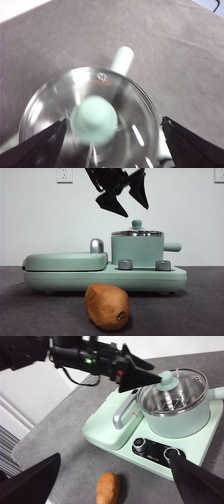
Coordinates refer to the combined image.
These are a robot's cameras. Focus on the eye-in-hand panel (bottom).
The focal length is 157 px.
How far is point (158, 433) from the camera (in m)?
0.408
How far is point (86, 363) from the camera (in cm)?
29.5
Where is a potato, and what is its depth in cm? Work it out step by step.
Location: (108, 488)
Edge pixels: (96, 488), (119, 488)
Size in the image = 119 - 96 = 23 px
Actual size: about 5.9 cm
Distance = focal length * actual size / size in the image = 157 * 5.9 / 23 = 40.3 cm
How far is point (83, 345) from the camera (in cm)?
28.9
